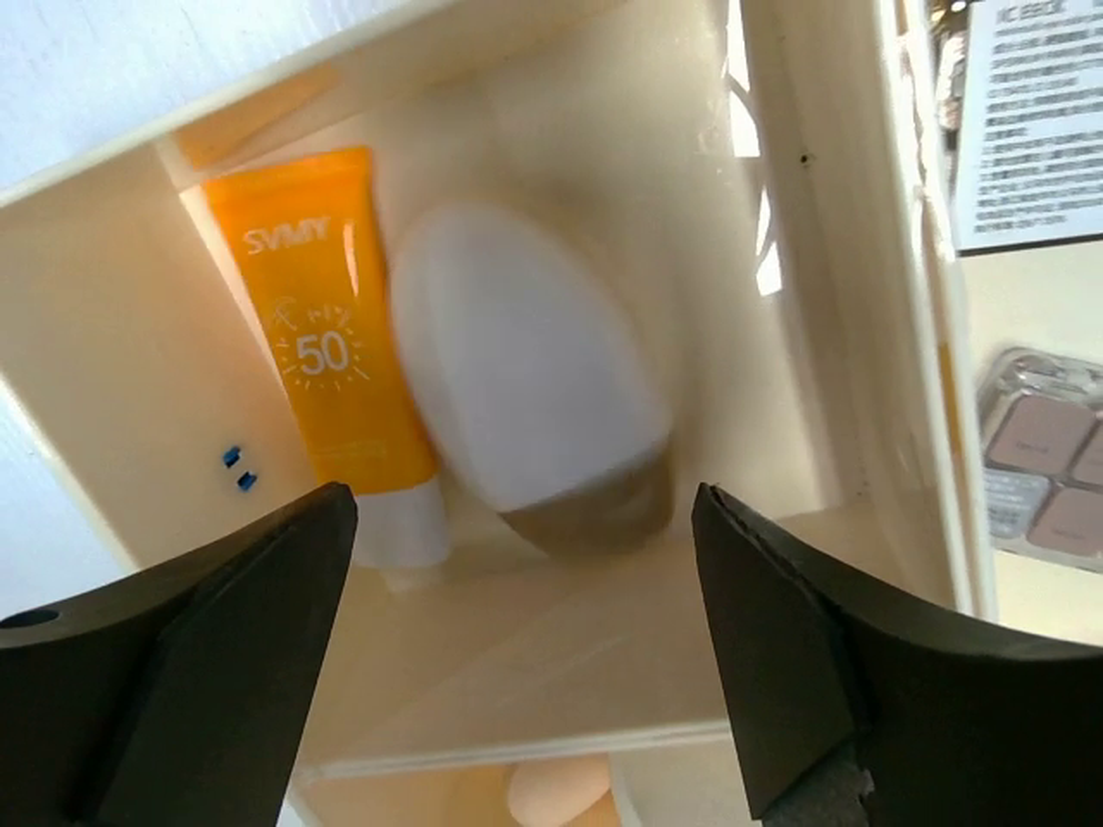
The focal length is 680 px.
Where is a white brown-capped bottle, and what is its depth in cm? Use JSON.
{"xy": [519, 388], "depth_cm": 19.3}
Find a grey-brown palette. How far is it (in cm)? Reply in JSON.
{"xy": [1043, 466], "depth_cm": 16.9}
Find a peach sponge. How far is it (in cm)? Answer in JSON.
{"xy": [562, 795], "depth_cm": 20.6}
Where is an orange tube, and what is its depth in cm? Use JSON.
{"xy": [326, 362], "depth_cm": 17.8}
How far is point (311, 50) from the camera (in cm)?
10.0
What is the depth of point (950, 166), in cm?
13.2
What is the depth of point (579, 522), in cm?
21.0
